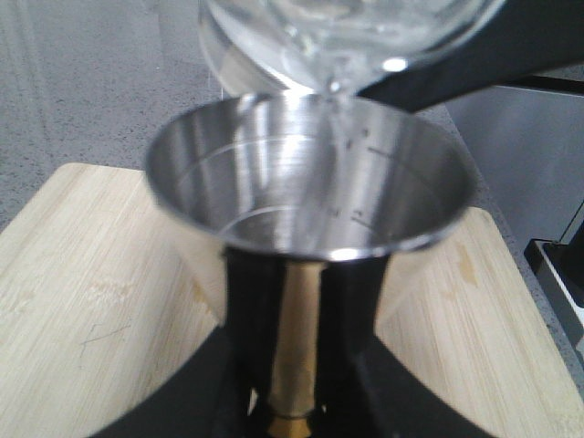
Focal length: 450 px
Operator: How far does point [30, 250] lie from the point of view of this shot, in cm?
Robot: around 22.6 cm
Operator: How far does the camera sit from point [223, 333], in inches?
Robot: around 3.3 in
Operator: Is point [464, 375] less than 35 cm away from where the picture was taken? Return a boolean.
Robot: true
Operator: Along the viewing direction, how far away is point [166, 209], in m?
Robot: around 0.057 m
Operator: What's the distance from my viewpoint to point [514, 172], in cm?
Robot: around 80.6 cm
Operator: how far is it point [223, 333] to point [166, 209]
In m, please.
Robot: around 0.037 m
